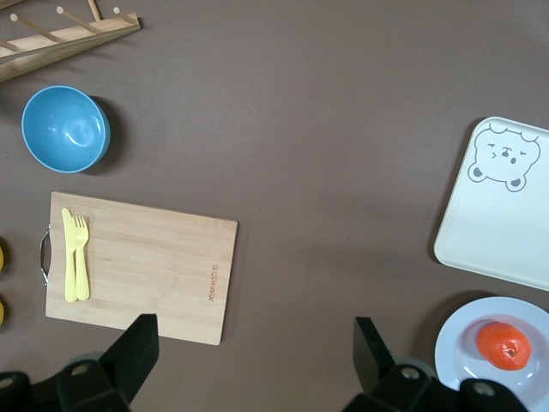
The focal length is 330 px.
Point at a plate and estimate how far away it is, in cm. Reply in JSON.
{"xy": [460, 362], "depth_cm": 61.6}
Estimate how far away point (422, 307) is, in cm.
61.6
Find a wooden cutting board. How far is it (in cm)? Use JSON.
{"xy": [157, 261], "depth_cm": 59.5}
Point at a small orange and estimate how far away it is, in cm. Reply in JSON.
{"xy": [502, 343], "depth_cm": 57.4}
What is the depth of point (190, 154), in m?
0.575
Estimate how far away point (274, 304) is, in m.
0.616
